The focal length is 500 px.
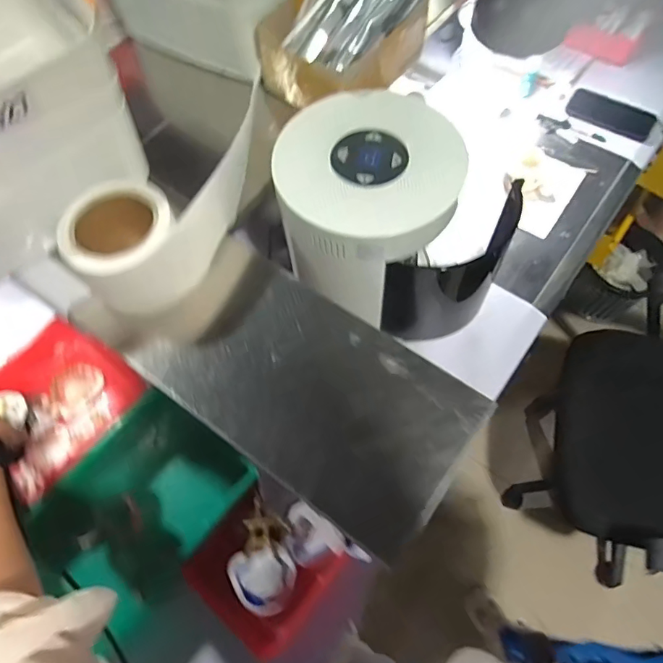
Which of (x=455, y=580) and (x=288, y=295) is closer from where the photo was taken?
(x=288, y=295)

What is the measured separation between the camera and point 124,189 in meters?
0.550

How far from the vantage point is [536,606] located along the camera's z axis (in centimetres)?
145.0

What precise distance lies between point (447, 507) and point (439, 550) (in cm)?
13.1

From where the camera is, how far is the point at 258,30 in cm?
69.2

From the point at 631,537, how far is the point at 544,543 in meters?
0.510

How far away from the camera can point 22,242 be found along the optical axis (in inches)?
22.76

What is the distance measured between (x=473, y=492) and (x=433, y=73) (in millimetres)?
1212

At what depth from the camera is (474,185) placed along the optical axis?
1.040 m

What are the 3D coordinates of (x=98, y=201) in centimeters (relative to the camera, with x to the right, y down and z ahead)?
(-25.3, -14.1, 54.4)

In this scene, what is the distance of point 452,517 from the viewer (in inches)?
62.19

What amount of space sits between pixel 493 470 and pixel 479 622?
45.2cm

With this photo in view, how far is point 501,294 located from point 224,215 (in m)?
0.502

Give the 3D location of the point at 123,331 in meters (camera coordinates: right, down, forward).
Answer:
(-0.265, 0.000, 0.637)

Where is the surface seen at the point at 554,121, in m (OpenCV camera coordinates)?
(0.480, -0.450, 1.077)

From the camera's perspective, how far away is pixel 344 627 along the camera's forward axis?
138.6cm

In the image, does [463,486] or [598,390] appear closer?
[598,390]

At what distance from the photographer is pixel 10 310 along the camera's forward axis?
92.6 centimetres

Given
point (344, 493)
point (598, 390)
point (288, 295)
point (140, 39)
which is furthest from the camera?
point (598, 390)

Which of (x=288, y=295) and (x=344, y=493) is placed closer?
(x=344, y=493)

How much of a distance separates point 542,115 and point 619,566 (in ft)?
4.056

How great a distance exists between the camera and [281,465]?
0.509m

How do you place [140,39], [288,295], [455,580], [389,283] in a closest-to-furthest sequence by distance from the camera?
[288,295]
[389,283]
[140,39]
[455,580]
